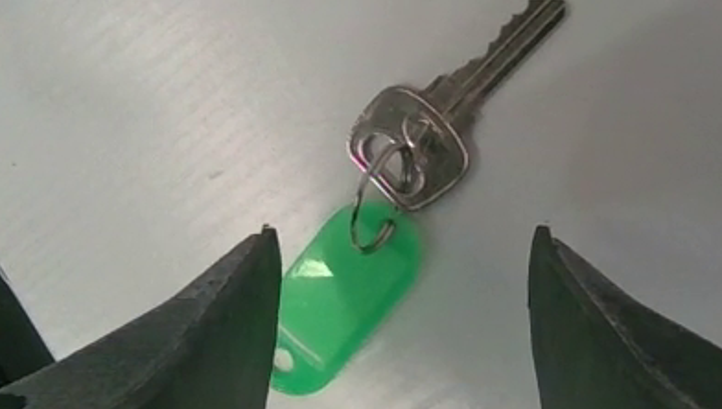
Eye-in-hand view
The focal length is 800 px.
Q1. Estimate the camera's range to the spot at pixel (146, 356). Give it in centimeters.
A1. 9.0 cm.

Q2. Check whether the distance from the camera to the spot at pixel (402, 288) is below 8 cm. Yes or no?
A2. No.

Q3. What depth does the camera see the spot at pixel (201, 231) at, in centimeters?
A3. 18.0 cm.

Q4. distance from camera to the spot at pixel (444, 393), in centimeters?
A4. 17.1 cm.

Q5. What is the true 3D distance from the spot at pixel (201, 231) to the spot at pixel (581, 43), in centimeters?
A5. 9.1 cm.

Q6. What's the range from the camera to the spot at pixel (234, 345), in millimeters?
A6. 106 mm.

